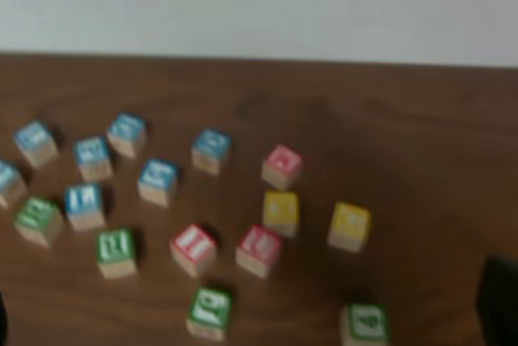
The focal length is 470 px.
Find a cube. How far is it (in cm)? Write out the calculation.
Location: (210, 309)
Endpoints: (203, 338), (214, 290)
Apparent size = sqrt((214 - 203)^2 + (338 - 290)^2) = 49 px
Actual size: about 4.0 cm
Depth = focal length * actual size / apparent size = 470 * 4.0 / 49 = 38.4 cm
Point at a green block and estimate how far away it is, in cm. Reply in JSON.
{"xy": [114, 242], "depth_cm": 41.9}
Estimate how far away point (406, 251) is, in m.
0.448
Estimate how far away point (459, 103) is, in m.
0.574
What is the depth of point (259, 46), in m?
0.607
